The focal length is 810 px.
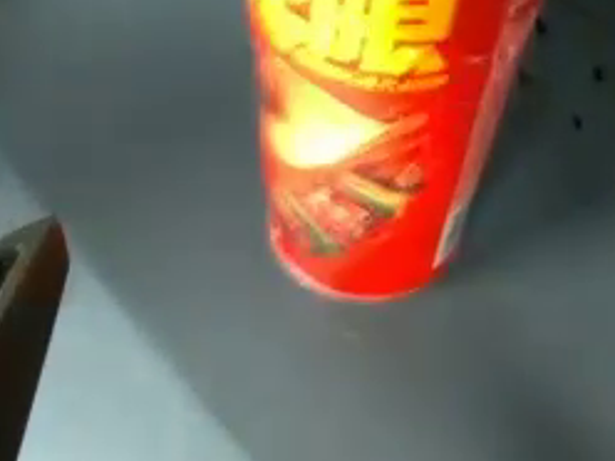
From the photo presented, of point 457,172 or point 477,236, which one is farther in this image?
point 477,236

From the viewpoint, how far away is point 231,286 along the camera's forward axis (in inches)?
11.28

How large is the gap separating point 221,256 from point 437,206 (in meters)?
0.10

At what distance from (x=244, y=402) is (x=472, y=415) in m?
0.08

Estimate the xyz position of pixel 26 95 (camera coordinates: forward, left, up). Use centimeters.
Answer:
(32.5, 11.1, 5.3)

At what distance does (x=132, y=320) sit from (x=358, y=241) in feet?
0.29

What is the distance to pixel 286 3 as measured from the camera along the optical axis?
0.17 metres

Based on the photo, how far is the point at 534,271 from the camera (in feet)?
0.96

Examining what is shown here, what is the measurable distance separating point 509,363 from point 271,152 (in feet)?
0.38

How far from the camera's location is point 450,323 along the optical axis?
282 mm

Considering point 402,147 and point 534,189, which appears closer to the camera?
point 402,147

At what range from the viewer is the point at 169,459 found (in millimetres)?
254

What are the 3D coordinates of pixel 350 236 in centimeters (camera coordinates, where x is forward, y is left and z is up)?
(23.6, -1.3, -0.2)

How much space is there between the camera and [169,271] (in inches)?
11.33

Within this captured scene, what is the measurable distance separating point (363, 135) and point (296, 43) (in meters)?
0.03

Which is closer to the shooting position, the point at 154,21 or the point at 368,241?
the point at 368,241

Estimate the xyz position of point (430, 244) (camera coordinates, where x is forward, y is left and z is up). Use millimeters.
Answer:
(244, -37, -4)

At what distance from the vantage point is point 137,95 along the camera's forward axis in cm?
32.7

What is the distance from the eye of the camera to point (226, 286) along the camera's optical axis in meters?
0.29

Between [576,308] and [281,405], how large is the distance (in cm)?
11.1

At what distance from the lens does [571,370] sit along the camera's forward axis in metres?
0.28
